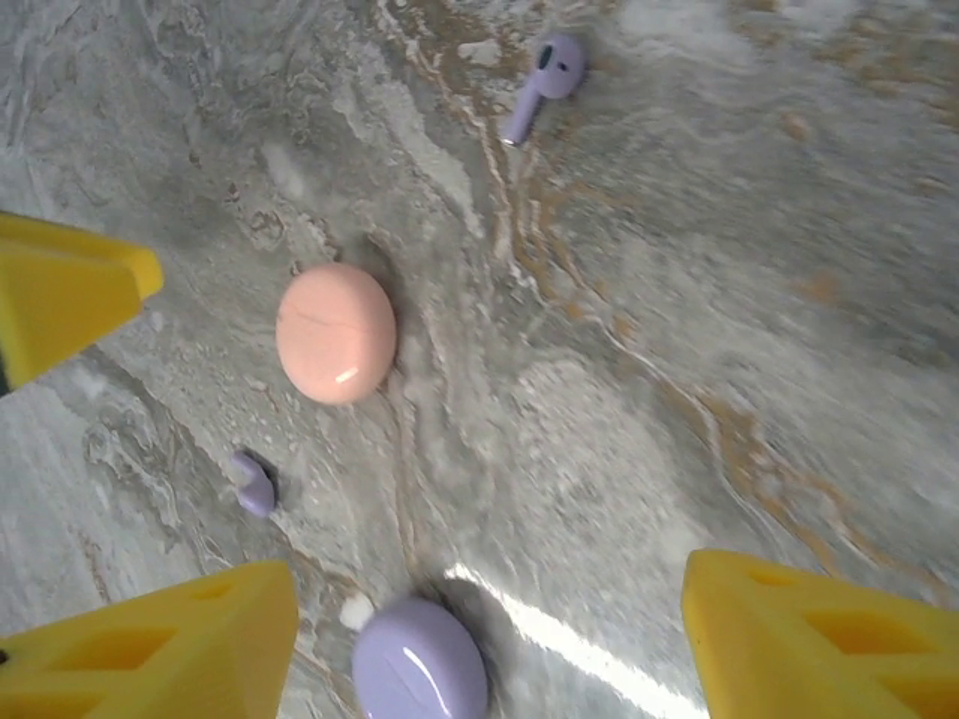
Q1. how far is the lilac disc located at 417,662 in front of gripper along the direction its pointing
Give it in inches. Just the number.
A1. 2.1

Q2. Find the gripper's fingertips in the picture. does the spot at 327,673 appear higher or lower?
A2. lower

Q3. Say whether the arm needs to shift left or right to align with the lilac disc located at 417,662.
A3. left

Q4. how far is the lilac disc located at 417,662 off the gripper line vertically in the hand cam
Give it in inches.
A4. down by 3.6

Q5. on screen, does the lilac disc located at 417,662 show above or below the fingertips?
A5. below

